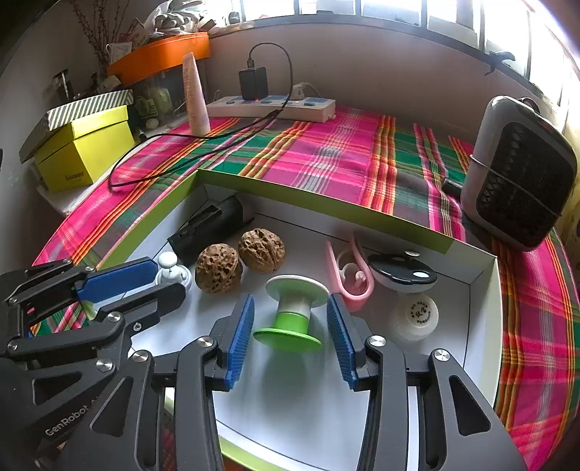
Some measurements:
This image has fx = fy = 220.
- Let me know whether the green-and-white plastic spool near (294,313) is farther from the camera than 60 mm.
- Yes
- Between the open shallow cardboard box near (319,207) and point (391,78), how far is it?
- approx 412 mm
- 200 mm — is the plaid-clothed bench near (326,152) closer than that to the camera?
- No
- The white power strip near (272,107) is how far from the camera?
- It's 331 mm away.
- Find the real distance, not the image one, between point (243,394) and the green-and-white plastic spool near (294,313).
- Straight line: 54 mm.
